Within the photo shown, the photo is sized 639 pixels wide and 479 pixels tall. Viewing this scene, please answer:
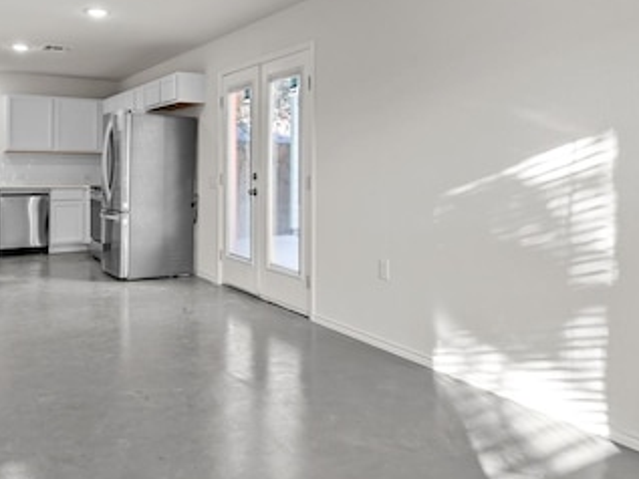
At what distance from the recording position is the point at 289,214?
5.03 m

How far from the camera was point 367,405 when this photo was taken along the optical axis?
10.2ft

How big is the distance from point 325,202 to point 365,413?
1.80 metres

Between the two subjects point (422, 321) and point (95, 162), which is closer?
point (422, 321)

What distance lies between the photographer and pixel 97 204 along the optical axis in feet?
24.4

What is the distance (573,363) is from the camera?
2923mm

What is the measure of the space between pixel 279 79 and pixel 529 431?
3223 millimetres

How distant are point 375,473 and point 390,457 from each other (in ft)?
0.49

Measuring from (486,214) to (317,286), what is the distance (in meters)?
1.68

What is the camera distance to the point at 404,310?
151 inches

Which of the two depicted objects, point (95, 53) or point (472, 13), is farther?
point (95, 53)

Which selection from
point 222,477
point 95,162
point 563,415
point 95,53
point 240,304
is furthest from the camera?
point 95,162

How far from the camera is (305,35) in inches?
179

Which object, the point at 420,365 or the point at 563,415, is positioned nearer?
the point at 563,415

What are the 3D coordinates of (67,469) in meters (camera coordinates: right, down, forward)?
(-0.95, 0.85, 2.36)

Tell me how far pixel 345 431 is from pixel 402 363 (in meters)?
1.04

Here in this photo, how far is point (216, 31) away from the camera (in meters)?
5.47

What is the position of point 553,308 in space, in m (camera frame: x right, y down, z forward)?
(1.05, 0.30, 2.98)

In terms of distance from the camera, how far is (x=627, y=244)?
8.72ft

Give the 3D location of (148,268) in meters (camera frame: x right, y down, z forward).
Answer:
(-1.75, 0.29, 6.25)

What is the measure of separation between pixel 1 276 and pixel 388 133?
4.44m

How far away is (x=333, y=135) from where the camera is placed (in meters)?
4.31

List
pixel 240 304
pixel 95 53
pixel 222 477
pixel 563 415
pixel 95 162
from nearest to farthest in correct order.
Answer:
pixel 222 477 → pixel 563 415 → pixel 240 304 → pixel 95 53 → pixel 95 162
